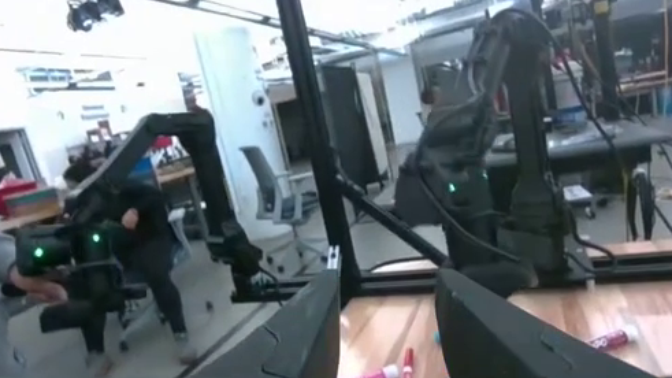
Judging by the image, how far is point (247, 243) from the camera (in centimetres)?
94.8

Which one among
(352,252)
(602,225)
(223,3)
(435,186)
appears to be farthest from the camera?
(223,3)

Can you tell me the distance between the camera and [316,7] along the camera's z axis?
511.1 centimetres

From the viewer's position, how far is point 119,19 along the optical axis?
4977mm

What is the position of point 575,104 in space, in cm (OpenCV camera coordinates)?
(79.5, -27.9, 146.4)

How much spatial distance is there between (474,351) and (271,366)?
0.129ft

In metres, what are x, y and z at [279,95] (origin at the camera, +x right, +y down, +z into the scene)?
(-0.607, -1.013, 4.889)

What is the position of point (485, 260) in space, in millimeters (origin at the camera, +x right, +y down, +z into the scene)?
(161, 78, 473)

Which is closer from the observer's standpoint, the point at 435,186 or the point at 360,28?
the point at 435,186

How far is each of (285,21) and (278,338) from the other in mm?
771

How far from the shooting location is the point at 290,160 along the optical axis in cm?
499.8

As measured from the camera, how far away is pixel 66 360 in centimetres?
270.4

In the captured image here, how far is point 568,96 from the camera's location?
1454 millimetres

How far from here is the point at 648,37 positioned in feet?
15.275

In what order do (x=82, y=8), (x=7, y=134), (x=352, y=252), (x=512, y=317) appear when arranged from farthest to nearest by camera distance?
(x=82, y=8) > (x=7, y=134) > (x=352, y=252) > (x=512, y=317)

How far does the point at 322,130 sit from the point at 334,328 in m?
0.724

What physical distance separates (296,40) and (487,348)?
0.759 meters

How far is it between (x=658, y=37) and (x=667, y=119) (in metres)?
0.867

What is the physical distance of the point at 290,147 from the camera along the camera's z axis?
16.356 ft

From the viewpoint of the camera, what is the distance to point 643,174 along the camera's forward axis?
1.369 metres

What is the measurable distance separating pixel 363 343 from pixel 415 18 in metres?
4.783

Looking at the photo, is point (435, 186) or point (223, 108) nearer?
point (435, 186)

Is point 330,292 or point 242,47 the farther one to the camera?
point 242,47
